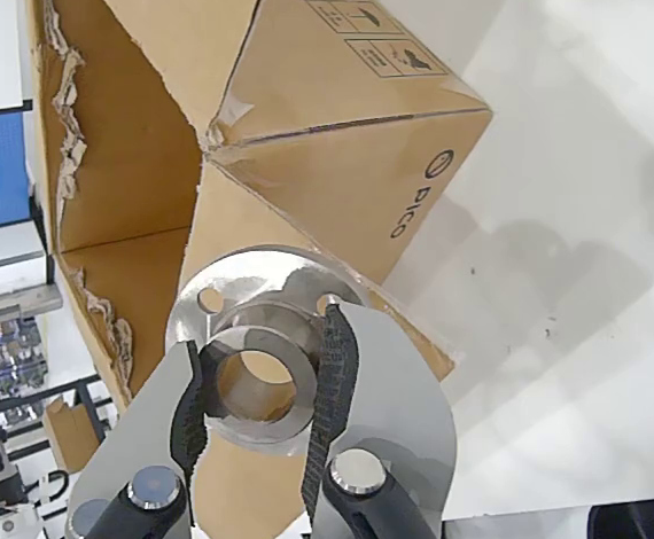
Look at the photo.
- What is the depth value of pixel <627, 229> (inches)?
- 9.7 inches.
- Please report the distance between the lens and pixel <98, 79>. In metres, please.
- 0.402 metres.
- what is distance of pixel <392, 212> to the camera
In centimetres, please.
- 30.7 centimetres.
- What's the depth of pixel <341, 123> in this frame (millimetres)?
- 234 millimetres.
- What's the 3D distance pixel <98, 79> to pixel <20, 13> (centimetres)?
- 354.6 centimetres.
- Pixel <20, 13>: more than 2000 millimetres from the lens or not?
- Yep.
